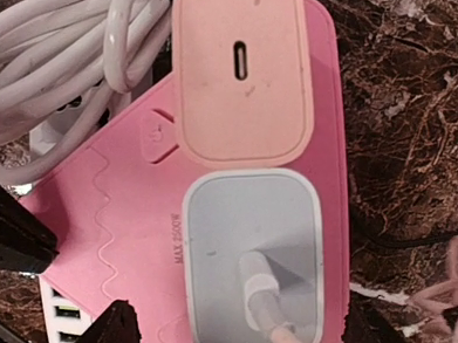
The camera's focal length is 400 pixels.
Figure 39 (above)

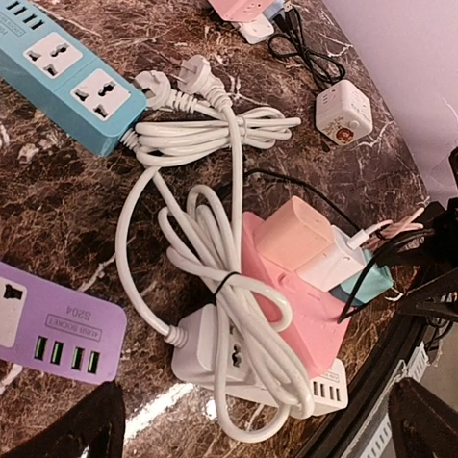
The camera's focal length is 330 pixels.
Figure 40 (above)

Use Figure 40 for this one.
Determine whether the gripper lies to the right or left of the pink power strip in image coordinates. left
